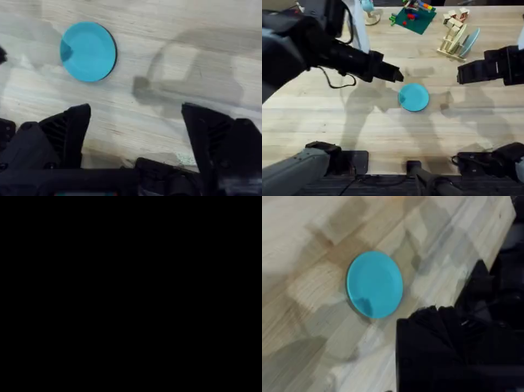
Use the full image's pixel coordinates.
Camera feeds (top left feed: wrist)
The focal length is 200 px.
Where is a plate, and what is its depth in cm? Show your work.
Position in the image: (88, 51)
Endpoints: (88, 22), (88, 81)
Apparent span = 81 - 22 = 59 px
Actual span: about 11.3 cm
Depth = focal length * actual span / apparent span = 200 * 11.3 / 59 = 38.3 cm
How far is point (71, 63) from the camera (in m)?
0.40
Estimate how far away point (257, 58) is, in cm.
34.1
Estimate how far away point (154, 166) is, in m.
0.42
